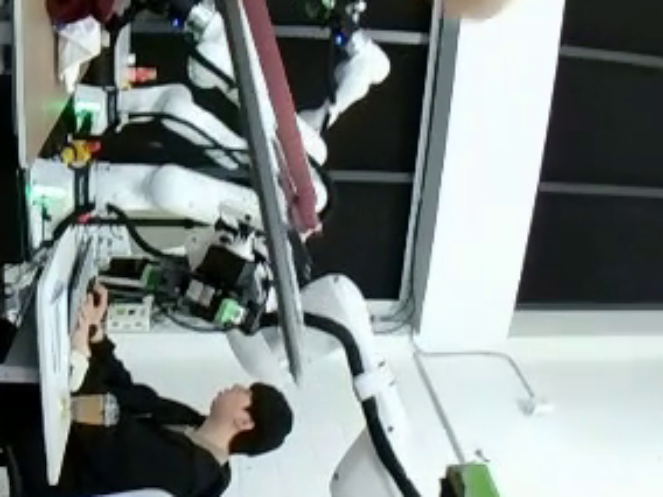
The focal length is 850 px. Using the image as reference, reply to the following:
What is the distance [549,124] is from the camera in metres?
5.204

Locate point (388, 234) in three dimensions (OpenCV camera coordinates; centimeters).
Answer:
(36.7, -8.9, 538.8)

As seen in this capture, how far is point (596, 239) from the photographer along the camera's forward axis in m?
5.619

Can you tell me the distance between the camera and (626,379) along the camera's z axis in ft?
17.463

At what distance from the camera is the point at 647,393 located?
5192 mm

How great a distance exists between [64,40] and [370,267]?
3654 mm

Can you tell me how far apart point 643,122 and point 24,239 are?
14.733ft

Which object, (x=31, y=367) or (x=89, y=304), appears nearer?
(x=31, y=367)

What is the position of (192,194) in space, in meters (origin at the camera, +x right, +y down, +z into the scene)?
(-0.326, -0.127, 1.973)

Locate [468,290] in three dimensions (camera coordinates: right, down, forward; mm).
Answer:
(865, 262, 5291)

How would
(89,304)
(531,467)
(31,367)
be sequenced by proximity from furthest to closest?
(531,467)
(89,304)
(31,367)

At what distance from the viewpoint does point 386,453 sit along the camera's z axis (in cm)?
104.5

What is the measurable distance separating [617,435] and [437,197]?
179.3cm

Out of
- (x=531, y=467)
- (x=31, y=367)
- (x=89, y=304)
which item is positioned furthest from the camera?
(x=531, y=467)

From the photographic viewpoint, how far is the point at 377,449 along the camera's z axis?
1.055 metres

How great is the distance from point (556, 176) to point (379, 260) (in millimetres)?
1281

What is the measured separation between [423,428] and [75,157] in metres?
3.099

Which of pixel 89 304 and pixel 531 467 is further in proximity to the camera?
pixel 531 467

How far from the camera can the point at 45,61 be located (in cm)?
189.0

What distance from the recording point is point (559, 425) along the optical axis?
4.861 meters

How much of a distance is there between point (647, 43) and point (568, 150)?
869 mm

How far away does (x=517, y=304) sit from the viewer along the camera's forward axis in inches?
225.09
